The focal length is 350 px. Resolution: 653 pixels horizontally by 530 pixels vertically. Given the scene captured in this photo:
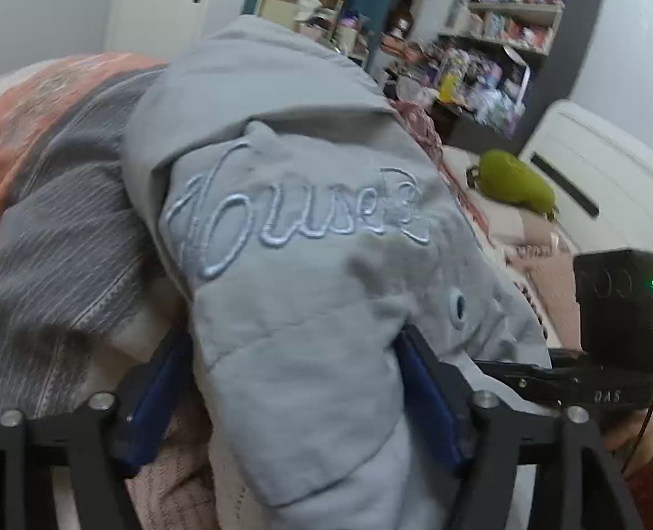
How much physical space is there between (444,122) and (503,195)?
0.656 meters

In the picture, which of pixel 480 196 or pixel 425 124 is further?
pixel 480 196

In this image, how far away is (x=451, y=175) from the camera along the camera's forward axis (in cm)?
139.5

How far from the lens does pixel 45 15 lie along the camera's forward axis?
50.21 inches

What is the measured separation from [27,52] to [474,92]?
2.983m

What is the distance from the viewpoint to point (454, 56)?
207.0 centimetres

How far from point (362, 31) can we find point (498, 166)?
1989 millimetres

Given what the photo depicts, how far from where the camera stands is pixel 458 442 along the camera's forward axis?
8.3 cm

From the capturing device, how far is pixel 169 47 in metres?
2.373

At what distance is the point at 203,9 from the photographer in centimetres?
220.8

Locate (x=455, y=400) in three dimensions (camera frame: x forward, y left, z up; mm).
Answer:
(95, -40, -42)

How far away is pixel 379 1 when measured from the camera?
2218 millimetres

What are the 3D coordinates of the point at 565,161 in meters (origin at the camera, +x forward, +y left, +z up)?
(1.248, -1.116, 0.446)

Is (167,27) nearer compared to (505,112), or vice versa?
(505,112)

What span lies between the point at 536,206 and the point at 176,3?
3090 millimetres

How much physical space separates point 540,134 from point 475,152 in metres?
0.398

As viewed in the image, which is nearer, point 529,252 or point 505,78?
point 529,252

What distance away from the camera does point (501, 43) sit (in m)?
1.567

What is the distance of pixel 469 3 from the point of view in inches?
77.16

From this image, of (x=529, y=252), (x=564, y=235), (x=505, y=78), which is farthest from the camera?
(x=505, y=78)

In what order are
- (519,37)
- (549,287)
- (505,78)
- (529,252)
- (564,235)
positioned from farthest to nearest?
(505,78)
(519,37)
(564,235)
(529,252)
(549,287)

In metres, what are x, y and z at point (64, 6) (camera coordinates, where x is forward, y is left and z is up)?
(1.424, 1.911, 1.926)

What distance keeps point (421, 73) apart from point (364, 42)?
1.780ft
